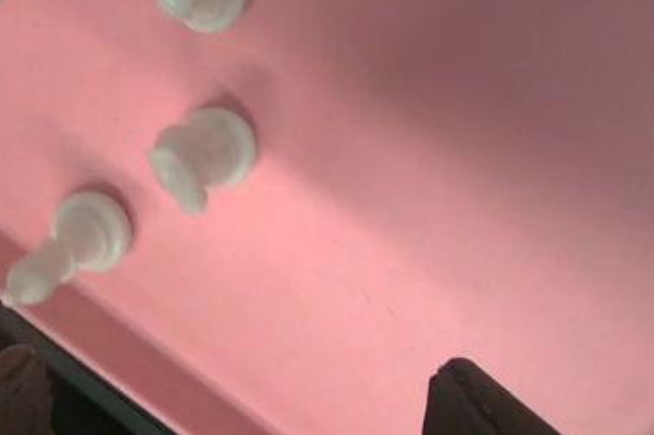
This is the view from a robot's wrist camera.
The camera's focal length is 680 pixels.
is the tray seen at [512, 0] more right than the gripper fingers yes
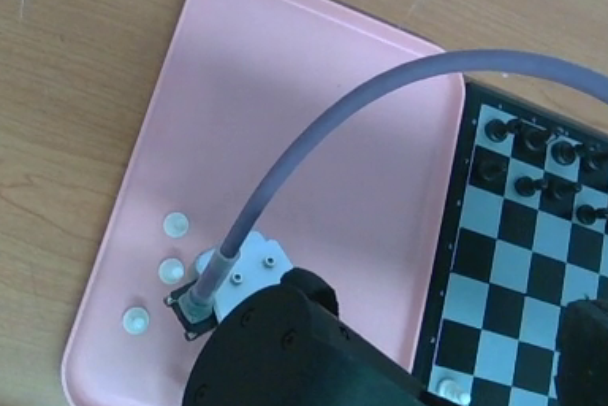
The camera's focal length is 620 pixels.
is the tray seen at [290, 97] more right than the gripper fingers yes
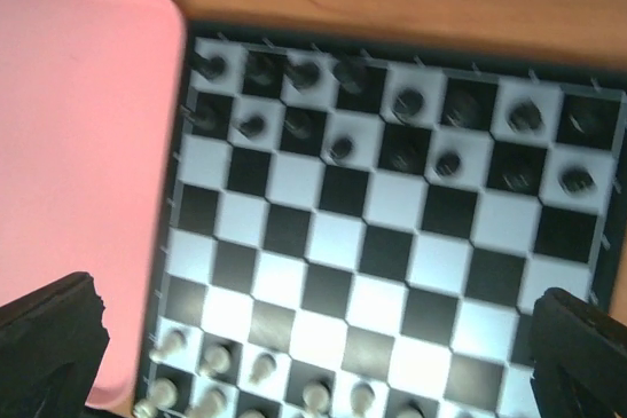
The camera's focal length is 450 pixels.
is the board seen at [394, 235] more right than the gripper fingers yes
